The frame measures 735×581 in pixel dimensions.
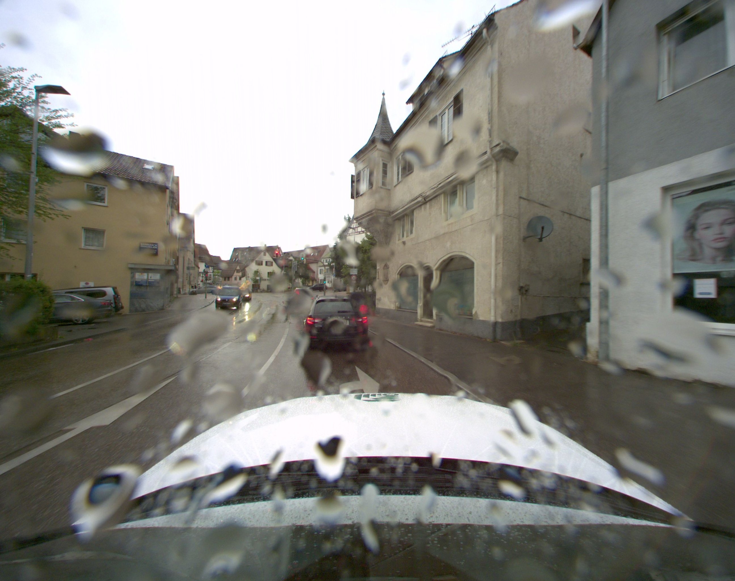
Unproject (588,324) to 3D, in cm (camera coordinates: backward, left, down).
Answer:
(-573, -450, 73)

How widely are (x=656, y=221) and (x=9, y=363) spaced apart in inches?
598

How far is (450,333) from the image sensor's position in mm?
9591

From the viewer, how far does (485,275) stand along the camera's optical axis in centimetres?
855

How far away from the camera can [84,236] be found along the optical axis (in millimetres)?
17307

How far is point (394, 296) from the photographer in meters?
14.7

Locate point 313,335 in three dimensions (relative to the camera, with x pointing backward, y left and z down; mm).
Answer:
(-6619, 1435, 1099)

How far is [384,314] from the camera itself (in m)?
15.9

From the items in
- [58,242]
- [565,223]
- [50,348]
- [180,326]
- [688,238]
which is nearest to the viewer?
[688,238]

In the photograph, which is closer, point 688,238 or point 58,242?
point 688,238

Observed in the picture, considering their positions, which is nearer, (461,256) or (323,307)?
(323,307)

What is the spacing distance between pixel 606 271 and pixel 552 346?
2.63 meters

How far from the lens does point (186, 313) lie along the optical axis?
1792 cm

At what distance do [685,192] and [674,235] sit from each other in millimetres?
736

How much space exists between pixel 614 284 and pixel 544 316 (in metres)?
3.99

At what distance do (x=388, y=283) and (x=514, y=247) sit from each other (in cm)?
800

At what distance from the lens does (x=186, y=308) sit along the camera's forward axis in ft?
68.6

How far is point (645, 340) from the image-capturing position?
4.92 meters

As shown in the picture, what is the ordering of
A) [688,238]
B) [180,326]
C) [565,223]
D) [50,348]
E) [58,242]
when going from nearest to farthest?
[688,238] < [50,348] < [565,223] < [180,326] < [58,242]

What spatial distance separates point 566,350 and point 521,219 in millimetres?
3954

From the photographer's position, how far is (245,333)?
33.0ft

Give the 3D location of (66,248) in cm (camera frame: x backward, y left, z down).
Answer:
(-1669, 1857, -242)
